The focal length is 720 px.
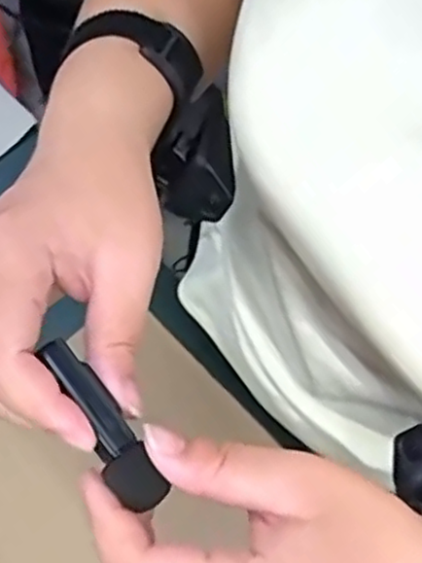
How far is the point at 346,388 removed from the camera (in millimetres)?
383

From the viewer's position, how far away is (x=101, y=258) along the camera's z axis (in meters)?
0.251

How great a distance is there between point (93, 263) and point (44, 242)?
2.0cm

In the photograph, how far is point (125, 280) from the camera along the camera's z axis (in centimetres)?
25.4

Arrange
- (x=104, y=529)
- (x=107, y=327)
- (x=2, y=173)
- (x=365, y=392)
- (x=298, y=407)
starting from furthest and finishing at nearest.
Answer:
(x=2, y=173), (x=298, y=407), (x=365, y=392), (x=107, y=327), (x=104, y=529)

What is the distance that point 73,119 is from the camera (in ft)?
0.921

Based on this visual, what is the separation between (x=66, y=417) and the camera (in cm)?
22.9

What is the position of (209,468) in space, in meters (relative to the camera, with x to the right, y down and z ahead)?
(0.000, 0.061, 0.232)

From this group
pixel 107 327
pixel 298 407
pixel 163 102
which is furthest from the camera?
pixel 298 407

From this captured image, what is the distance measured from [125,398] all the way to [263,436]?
1.294ft

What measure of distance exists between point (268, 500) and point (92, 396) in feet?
0.222

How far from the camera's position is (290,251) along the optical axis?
0.344 m

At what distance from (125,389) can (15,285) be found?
0.175 ft

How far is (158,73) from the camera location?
32.6cm

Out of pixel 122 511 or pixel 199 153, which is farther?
pixel 199 153

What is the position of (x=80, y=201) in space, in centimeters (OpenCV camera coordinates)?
(-4.7, -2.8, 25.6)

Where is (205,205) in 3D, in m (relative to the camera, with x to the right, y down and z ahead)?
(-0.003, -0.036, 0.351)

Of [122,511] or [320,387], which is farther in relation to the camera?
[320,387]

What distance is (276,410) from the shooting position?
484 millimetres

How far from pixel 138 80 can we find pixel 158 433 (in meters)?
0.162

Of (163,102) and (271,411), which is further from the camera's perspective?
(271,411)

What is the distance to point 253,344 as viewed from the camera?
1.554 feet

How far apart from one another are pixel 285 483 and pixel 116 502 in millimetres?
56
